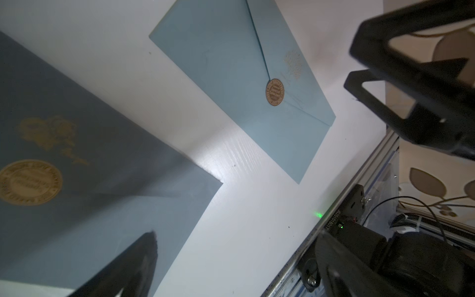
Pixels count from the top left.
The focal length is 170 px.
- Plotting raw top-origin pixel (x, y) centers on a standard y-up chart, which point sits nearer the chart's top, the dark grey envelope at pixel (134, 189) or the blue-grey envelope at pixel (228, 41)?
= the dark grey envelope
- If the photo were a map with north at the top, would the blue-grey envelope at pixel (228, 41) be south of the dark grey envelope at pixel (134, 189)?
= no
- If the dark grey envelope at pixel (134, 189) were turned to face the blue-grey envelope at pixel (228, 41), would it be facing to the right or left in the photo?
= right
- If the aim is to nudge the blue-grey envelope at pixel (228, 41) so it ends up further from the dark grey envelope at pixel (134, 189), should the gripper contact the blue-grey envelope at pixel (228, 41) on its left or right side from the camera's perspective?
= left
